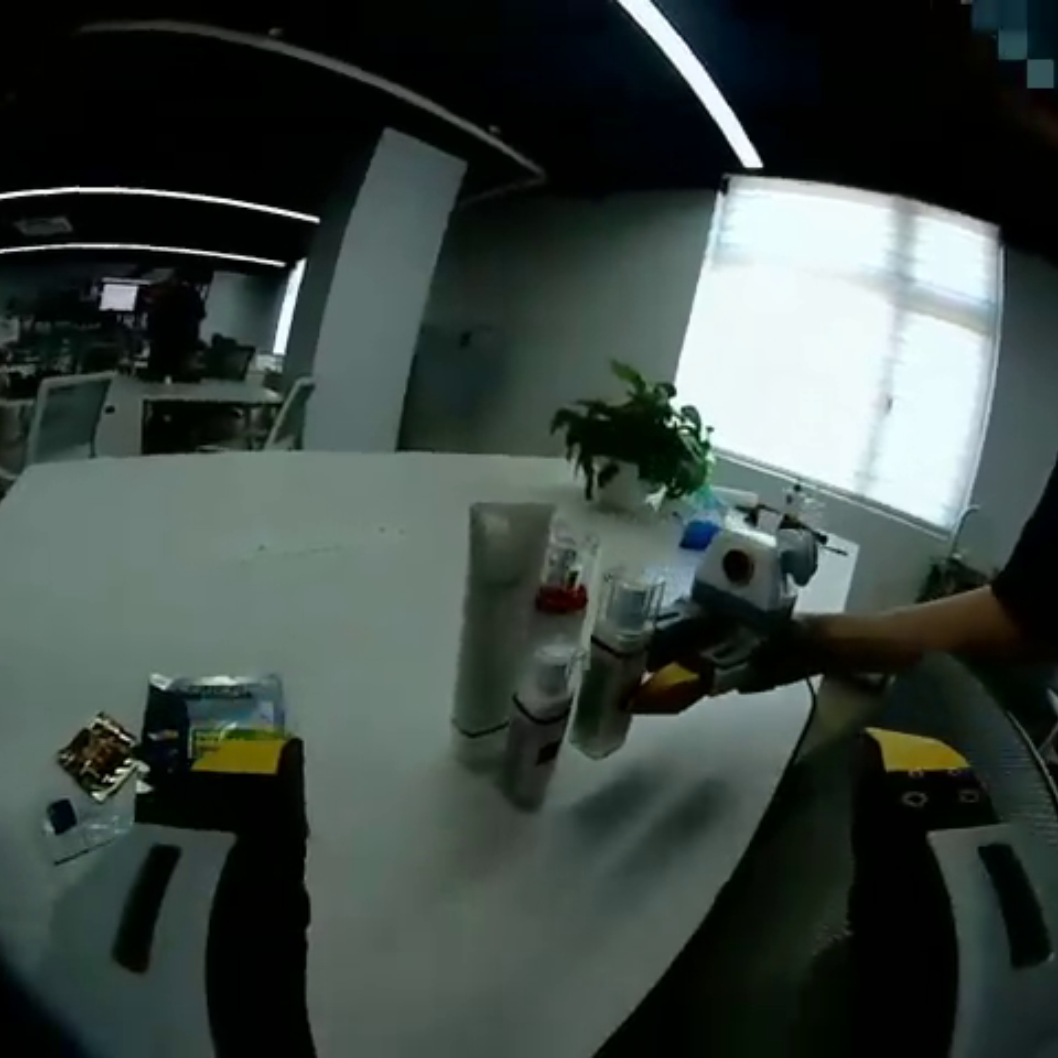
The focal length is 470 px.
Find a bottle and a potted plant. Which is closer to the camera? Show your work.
Bottle: at (629, 600), depth ≈ 24.2 cm
Potted plant: at (640, 446), depth ≈ 107.8 cm
Depths: 24.2 < 107.8
Closer to the camera: bottle
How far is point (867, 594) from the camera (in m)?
2.073
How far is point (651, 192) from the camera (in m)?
2.567
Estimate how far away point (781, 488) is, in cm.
232.4
